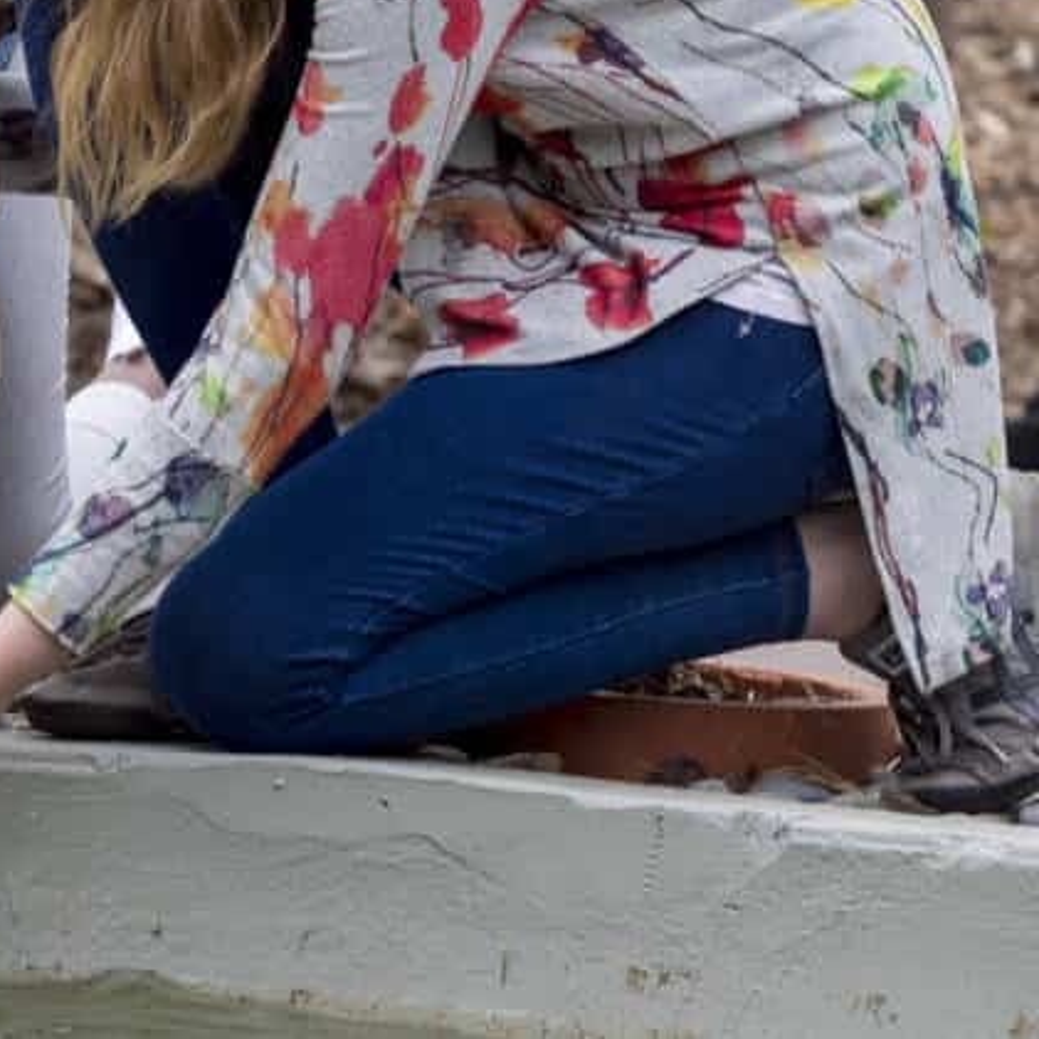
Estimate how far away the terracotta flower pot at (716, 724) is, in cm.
693.0
